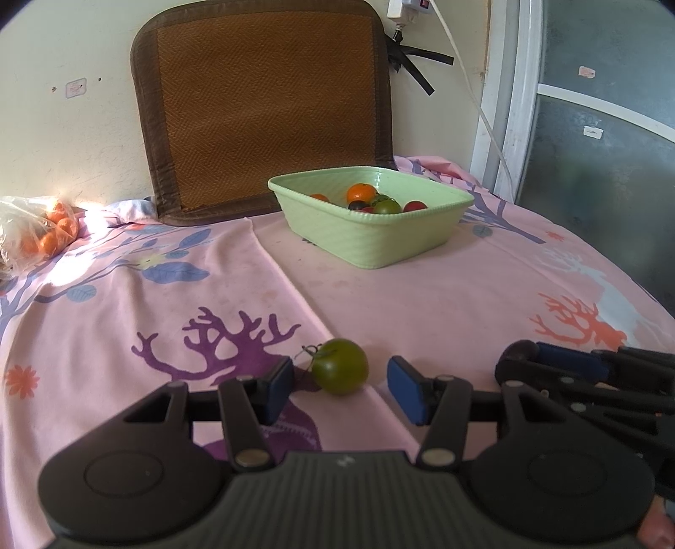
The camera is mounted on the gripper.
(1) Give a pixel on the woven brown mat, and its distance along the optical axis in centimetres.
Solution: column 262, row 97, 35.6 cm
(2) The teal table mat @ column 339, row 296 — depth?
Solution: not in view
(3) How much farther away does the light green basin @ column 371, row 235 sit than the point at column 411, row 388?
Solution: about 11.8 cm
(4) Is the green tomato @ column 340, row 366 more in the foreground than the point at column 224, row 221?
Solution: yes
